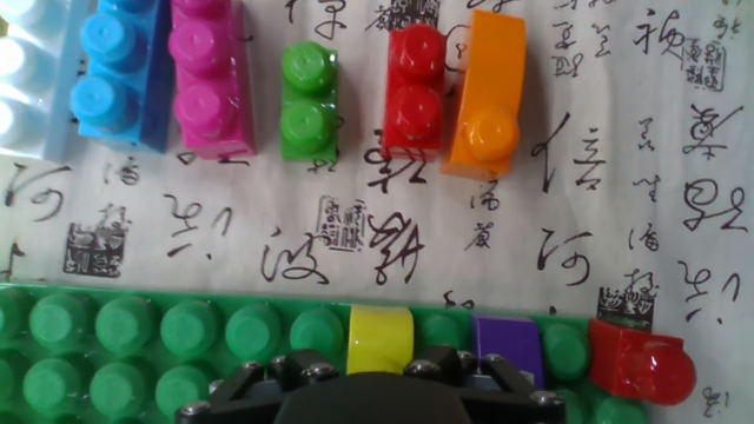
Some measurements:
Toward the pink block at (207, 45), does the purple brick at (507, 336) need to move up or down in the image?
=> up
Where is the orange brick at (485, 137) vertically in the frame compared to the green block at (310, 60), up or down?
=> down
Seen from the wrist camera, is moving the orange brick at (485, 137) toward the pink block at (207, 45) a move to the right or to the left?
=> left
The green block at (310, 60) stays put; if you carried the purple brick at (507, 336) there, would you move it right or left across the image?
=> left
